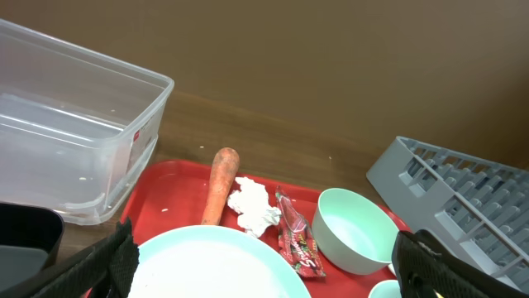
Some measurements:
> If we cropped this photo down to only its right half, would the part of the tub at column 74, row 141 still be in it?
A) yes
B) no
B
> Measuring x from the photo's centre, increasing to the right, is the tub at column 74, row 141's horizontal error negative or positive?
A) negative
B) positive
A
